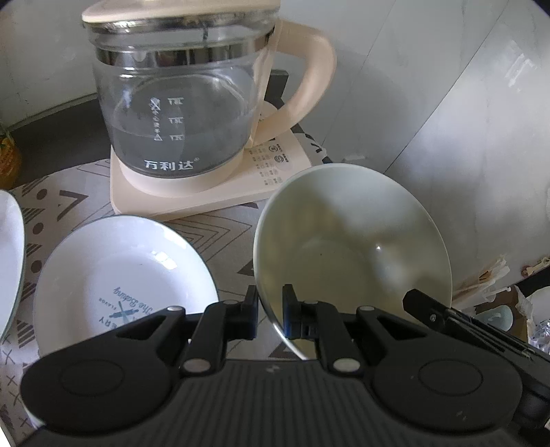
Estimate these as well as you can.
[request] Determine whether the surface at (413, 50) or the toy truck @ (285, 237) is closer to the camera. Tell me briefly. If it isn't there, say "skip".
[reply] skip
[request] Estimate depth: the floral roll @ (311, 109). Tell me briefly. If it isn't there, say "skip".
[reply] skip
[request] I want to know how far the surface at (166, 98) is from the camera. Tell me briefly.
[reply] Roughly 14.4 centimeters from the viewpoint.
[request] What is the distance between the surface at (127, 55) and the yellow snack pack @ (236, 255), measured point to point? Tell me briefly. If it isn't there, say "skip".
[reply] skip
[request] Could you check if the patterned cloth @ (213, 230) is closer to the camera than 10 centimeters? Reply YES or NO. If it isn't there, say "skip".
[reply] NO
